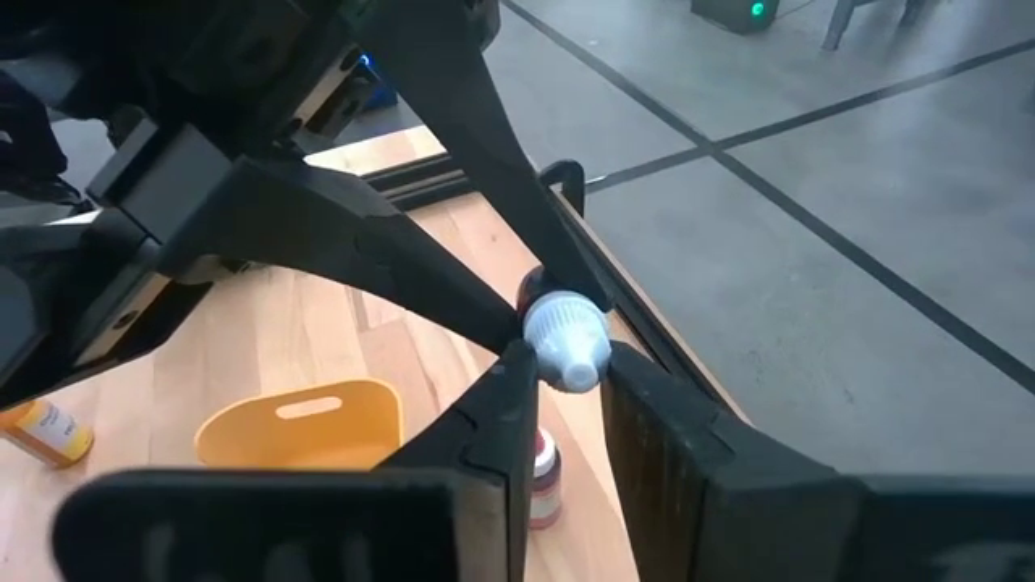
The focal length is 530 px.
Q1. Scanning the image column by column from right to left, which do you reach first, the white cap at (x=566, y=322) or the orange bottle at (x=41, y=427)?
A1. the white cap

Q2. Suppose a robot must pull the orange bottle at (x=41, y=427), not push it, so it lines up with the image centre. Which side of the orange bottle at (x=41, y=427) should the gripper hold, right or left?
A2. right

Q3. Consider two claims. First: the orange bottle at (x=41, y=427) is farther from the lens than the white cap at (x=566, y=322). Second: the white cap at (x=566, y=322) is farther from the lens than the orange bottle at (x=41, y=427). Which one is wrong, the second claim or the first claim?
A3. the second claim

